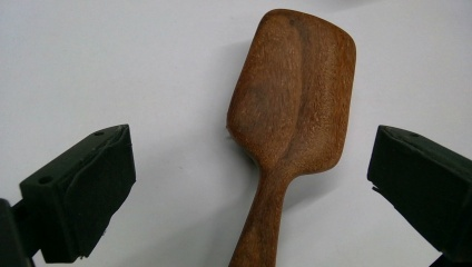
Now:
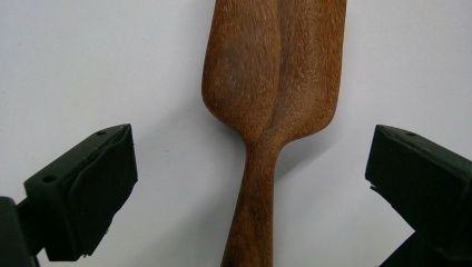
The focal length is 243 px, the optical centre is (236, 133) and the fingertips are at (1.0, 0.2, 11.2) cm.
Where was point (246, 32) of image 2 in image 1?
[274, 76]
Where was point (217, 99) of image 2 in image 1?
[241, 126]
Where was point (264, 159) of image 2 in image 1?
[276, 185]
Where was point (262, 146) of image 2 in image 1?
[276, 173]
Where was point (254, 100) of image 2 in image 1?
[274, 132]
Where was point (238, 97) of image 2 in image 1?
[261, 127]
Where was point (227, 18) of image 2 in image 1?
[259, 62]
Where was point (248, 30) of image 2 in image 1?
[276, 75]
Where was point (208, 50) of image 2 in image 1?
[238, 85]
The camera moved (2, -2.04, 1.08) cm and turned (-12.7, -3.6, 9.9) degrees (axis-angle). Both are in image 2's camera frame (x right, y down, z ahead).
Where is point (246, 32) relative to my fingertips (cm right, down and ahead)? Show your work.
In image 1: (274, 76)
Lens distortion: small
Without the rotation = (274, 76) rotated by (12.7, 3.6, -9.9) degrees = (277, 6)
Parallax in x = 277 − 246 = 31 px
Pixels from centre = 277 − 236 = 41 px
Depth = (focal length × move right − pixels from centre × move ahead) ÷ parallax = (243 × 2 − 41 × 1.08) ÷ 31 = (486 − 44.28) ÷ 31 = 441.72 ÷ 31 = 14.2 cm
Right of the camera = (x − centre x) × depth ÷ focal length = (246 − 236) × 14.2 ÷ 243 = 0.6 cm
Down from the camera = (y − centre y) × depth ÷ focal length = (32 − 133) × 14.2 ÷ 243 = -5.9 cm
Offset = (right, down, depth) − fingertips = (0.6, -5.9, 14.2) − (1.0, 0.2, 11.2) = (-0.4, -6.1, 3.0) cm
Would closing now pinch that exact spot? no
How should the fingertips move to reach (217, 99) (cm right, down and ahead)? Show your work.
In image 1: (241, 126)
Lens distortion: small
Without the rotation = (241, 126) rotated by (12.7, 3.6, -9.9) degrees = (251, 69)
Parallax in x = 251 − 217 = 34 px
Pixels from centre = 251 − 236 = 15 px
Depth = (focal length × move right − pixels from centre × move ahead) ÷ parallax = (243 × 2 − 15 × 1.08) ÷ 34 = (486 − 16.2) ÷ 34 = 469.8 ÷ 34 = 13.8 cm
Right of the camera = (x − centre x) × depth ÷ focal length = (217 − 236) × 13.8 ÷ 243 = -1.1 cm
Down from the camera = (y − centre y) × depth ÷ focal length = (99 − 133) × 13.8 ÷ 243 = -1.9 cm
Offset = (right, down, depth) − fingertips = (-1.1, -1.9, 13.8) − (1.0, 0.2, 11.2) = (-2.1, -2.1, 2.6) cm
Would closing now pinch that exact spot? no
